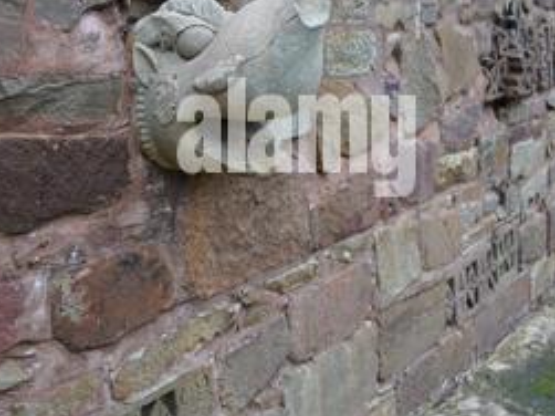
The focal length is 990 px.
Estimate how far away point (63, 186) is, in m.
2.176
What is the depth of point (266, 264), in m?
2.747
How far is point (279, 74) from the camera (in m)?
2.170
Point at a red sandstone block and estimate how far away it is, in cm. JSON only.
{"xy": [109, 297], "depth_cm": 228.7}
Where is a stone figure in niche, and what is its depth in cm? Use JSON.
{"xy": [228, 71], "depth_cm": 215.2}
